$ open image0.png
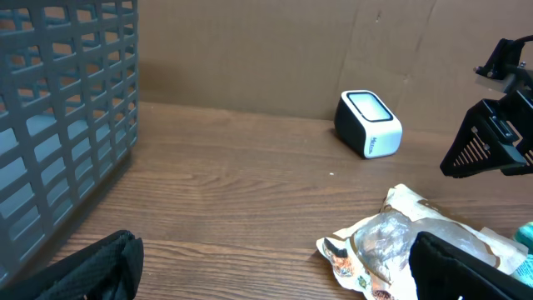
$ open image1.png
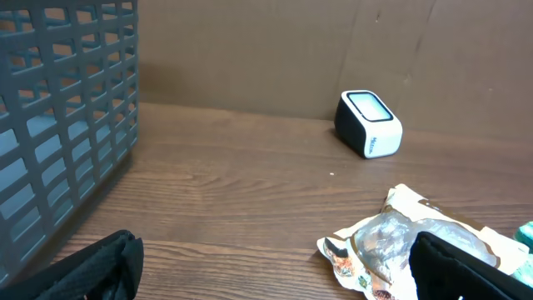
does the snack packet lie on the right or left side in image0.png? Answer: right
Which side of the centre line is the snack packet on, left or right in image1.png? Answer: right
